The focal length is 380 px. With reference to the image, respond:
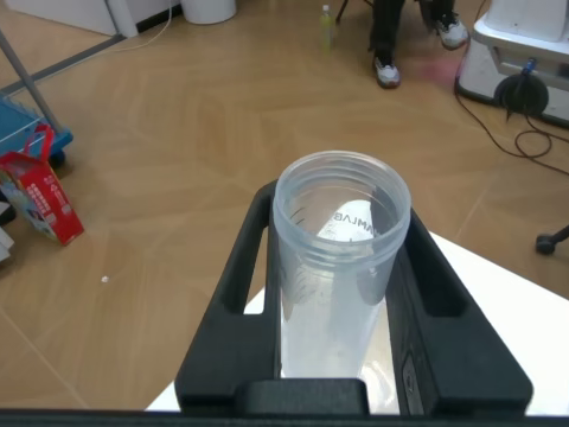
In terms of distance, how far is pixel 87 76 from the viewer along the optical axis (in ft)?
7.062

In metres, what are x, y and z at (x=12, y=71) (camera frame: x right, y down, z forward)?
(-1.639, -0.854, 2.327)

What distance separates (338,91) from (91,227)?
1213 mm

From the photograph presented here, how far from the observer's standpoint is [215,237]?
128.7 centimetres

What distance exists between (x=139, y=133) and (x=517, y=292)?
172.3cm

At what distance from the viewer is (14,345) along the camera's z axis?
1.079 metres

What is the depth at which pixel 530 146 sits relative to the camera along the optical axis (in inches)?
56.96

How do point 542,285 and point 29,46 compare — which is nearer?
point 542,285

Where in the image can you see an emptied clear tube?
(338, 267)

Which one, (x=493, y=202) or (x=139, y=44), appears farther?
(x=139, y=44)

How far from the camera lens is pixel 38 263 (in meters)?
1.272

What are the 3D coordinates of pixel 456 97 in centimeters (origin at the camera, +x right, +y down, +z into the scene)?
(77.7, -51.9, 169.5)

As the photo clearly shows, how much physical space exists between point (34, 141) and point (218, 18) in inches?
62.31

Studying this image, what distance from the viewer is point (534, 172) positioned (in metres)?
1.360

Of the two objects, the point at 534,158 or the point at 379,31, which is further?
the point at 379,31

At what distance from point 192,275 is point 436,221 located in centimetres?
80.5

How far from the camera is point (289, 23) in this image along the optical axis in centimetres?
238.8

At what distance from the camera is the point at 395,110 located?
167.7 cm
